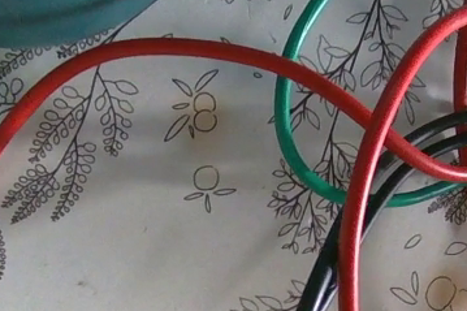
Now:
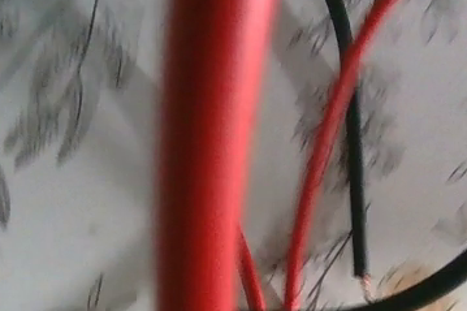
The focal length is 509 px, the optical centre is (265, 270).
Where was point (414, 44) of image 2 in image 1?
hidden
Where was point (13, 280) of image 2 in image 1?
out of view
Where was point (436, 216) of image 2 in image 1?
[391, 281]
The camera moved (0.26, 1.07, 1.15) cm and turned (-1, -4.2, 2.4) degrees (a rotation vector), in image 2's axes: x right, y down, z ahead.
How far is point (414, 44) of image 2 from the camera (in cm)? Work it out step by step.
Same point in image 1: hidden, so can't triangulate
Depth by eye ≈ 10.7 cm
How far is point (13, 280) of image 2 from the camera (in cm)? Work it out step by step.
Same point in image 1: out of view, so can't triangulate
Depth by eye ≈ 9.7 cm
